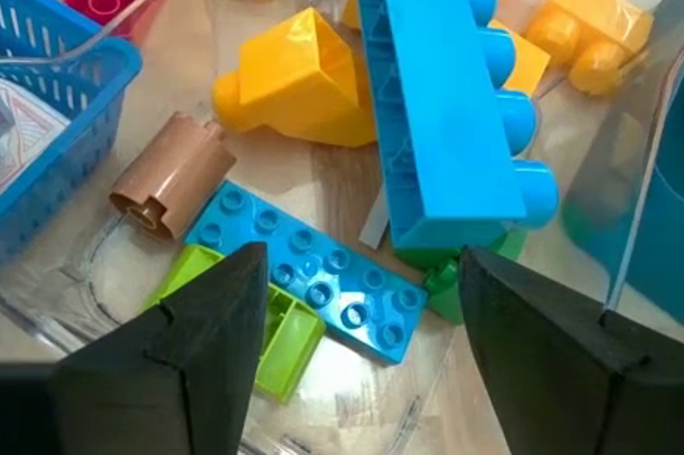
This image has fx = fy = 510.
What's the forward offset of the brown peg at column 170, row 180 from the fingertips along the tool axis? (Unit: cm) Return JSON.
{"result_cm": 7.7}
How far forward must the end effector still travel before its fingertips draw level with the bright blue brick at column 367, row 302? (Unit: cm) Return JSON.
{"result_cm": 7.6}
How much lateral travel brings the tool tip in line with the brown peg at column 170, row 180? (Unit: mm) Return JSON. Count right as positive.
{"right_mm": -65}
